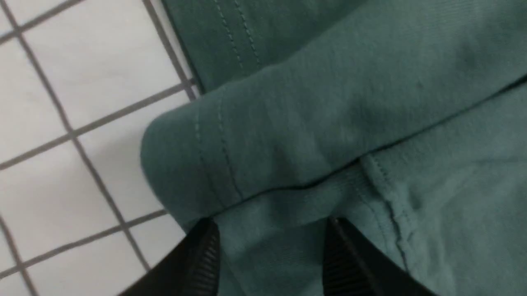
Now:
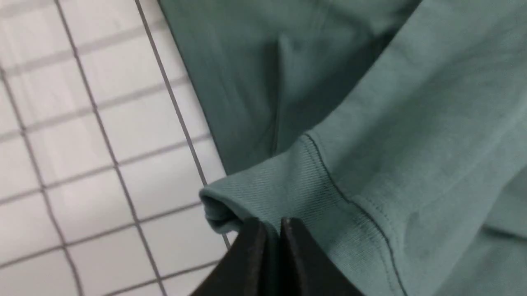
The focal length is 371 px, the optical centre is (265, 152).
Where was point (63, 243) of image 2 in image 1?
out of view
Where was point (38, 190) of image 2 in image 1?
out of view
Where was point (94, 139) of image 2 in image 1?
out of view
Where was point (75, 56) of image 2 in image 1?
out of view
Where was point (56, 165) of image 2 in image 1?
out of view
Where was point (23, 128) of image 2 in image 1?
out of view
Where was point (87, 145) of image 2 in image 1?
out of view
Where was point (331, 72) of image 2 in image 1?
out of view
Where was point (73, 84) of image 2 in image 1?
out of view
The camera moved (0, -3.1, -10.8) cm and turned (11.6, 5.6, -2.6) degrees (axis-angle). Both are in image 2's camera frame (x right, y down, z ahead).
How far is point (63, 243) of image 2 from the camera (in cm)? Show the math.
In image 1: out of view, so can't triangulate
Depth by eye ≈ 23.0 cm
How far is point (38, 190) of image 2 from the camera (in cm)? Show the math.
In image 1: out of view, so can't triangulate
Depth by eye ≈ 23.0 cm
